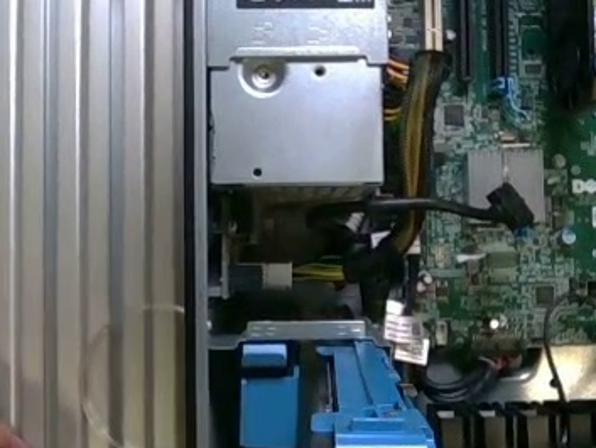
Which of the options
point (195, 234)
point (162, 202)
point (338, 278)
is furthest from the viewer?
point (162, 202)

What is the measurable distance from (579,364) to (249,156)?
273 millimetres

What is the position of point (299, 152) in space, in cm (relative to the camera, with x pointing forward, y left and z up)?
(24.3, -0.1, 2.6)

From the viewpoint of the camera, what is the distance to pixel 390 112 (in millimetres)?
352

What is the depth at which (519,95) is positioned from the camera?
1.280 feet

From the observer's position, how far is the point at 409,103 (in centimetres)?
30.8

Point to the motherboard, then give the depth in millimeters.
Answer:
(588, 146), 389 millimeters

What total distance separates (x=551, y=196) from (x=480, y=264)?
0.06m

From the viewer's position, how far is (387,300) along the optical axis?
335 mm

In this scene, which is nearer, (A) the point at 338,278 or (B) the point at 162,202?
(A) the point at 338,278

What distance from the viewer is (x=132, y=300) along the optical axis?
415mm

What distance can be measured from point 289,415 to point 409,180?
0.407 feet

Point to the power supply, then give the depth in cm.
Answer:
[294,12], 24.3 cm

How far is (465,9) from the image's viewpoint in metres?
0.39

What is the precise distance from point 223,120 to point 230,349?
0.09 meters

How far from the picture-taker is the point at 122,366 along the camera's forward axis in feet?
1.36

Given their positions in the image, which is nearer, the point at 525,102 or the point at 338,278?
the point at 338,278

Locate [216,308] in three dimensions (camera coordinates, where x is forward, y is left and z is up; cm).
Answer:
(27.0, 3.3, -3.4)

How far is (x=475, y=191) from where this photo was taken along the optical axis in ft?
1.25
